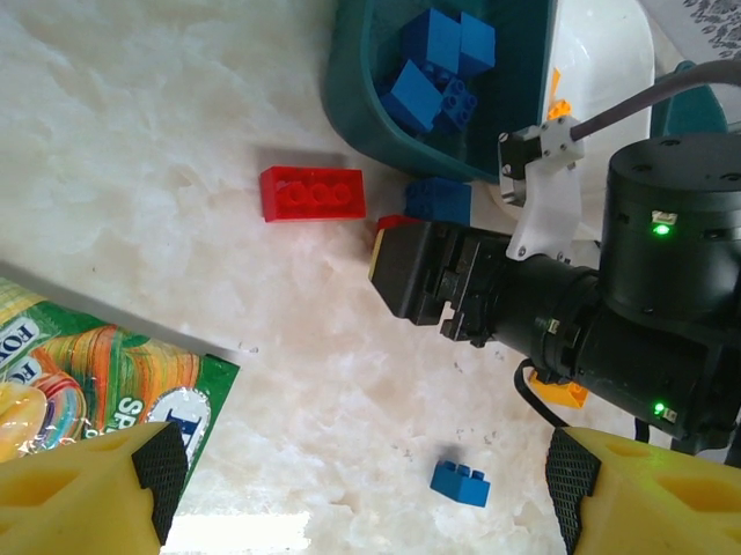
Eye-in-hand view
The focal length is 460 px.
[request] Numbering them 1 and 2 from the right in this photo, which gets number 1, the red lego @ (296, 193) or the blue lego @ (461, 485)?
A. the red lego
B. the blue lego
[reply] B
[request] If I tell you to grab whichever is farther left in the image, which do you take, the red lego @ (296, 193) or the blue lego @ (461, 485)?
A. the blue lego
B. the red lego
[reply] B
